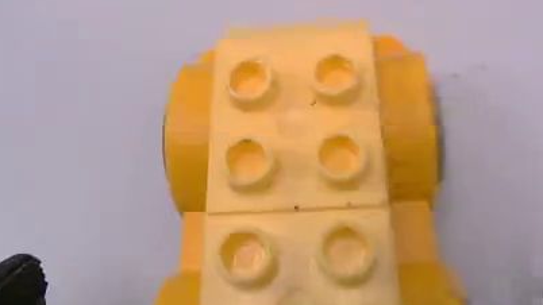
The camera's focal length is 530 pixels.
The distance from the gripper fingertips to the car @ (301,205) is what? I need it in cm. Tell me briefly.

1.5 cm from the fingertips.

